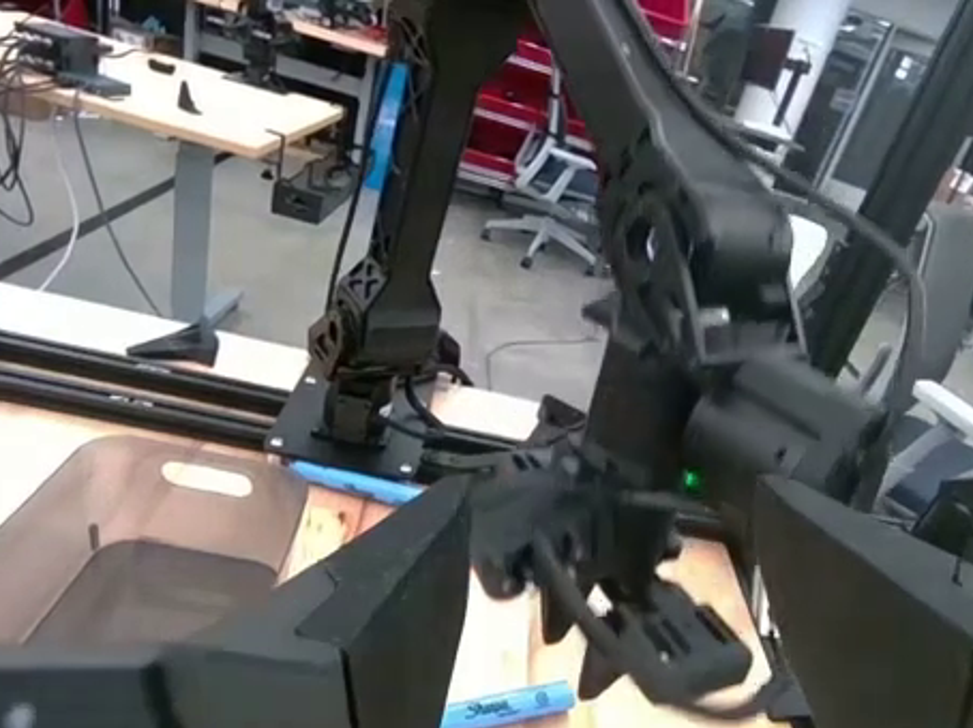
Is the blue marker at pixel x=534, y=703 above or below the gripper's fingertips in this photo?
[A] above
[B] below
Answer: B
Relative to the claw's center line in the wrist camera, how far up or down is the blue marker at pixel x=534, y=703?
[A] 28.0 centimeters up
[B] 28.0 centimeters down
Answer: B
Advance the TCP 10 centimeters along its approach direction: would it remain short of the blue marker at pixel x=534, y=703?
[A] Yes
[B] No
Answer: A
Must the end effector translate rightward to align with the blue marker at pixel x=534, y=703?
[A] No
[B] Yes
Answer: A
